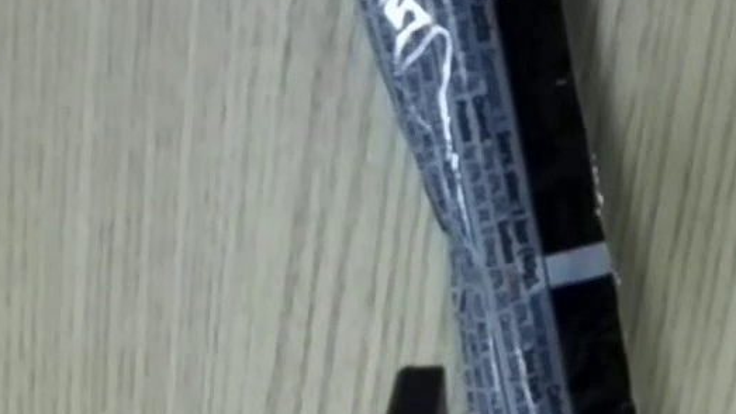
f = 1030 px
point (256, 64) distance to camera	0.221m
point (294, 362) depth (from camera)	0.230m
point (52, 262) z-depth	0.242m
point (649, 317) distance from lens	0.206m
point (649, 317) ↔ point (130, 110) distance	0.118m
